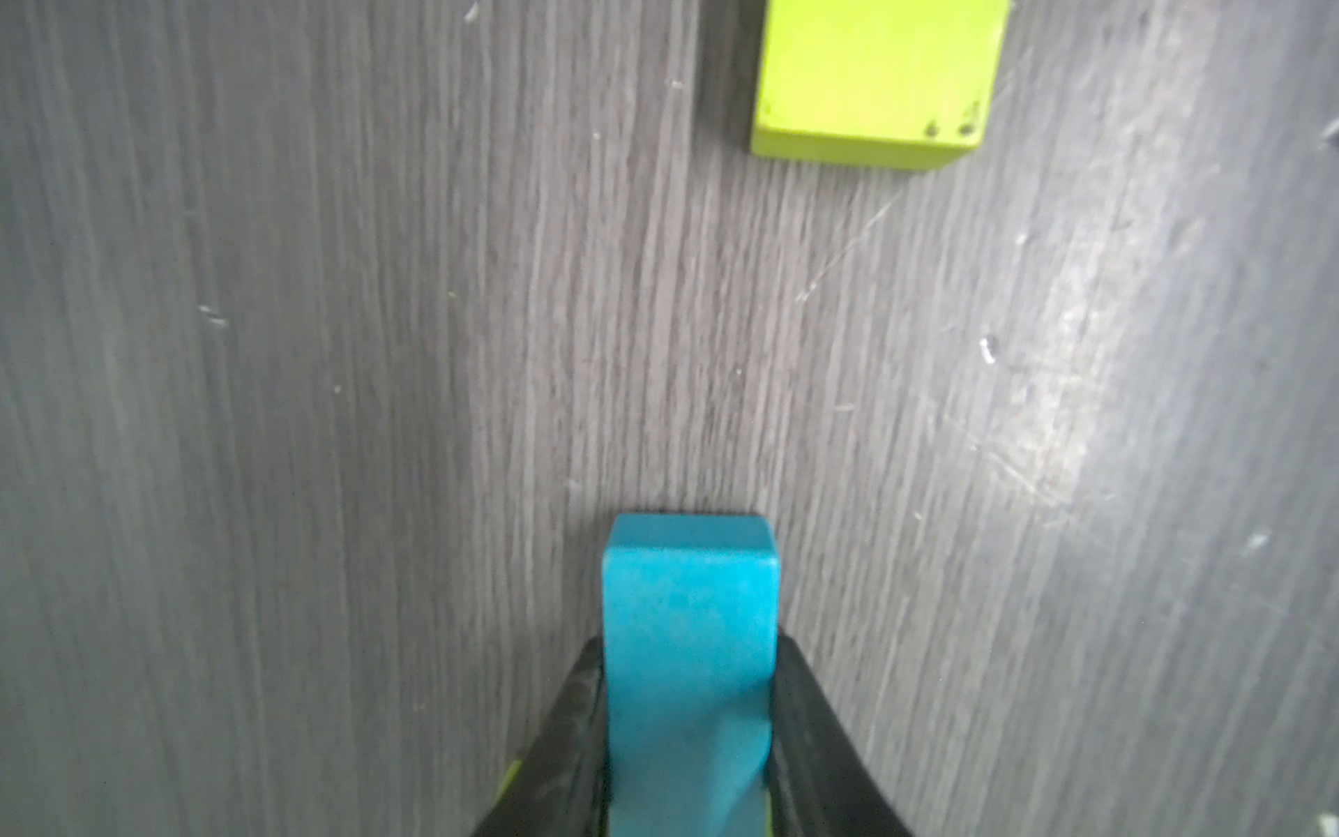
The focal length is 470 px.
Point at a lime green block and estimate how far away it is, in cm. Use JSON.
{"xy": [876, 77], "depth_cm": 5.8}
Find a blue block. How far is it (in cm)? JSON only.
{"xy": [690, 568], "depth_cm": 7.1}
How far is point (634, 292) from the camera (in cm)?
7.9
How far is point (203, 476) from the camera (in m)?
0.10
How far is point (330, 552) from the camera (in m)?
0.10
